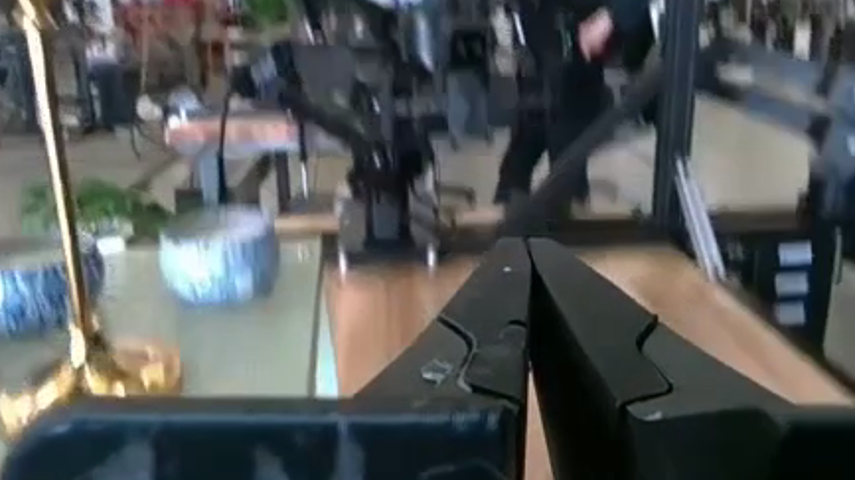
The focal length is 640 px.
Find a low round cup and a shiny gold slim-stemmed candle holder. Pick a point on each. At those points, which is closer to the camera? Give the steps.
Low round cup: at (220, 245), depth ≈ 32.6 cm
Shiny gold slim-stemmed candle holder: at (129, 368), depth ≈ 26.4 cm
Compare the depths: 26.4 < 32.6
Closer: shiny gold slim-stemmed candle holder
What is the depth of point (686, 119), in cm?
79.3
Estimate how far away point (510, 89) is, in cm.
63.1
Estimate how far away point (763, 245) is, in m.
0.849
